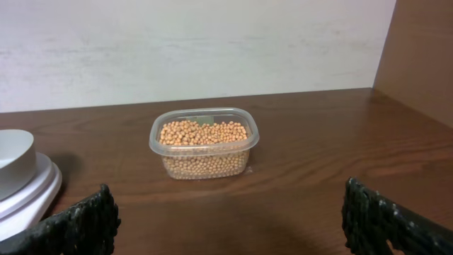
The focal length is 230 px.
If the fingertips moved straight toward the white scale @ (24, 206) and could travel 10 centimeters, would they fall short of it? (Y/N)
Y
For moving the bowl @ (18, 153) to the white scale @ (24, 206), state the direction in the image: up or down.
down
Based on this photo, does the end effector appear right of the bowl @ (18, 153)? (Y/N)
Y
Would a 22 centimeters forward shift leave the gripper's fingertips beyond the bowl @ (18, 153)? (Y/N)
Y
